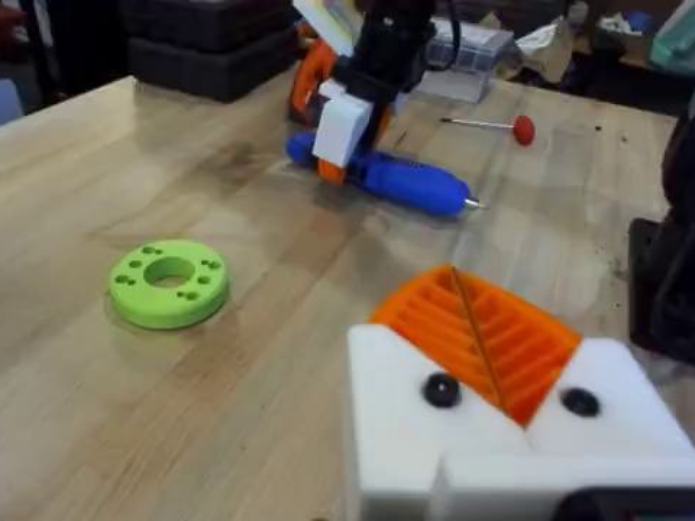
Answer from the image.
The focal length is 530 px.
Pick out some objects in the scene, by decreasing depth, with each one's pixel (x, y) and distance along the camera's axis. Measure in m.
- black tool case: [220, 77], 0.709 m
- red screwdriver: [523, 129], 0.695 m
- green plastic ring: [136, 294], 0.384 m

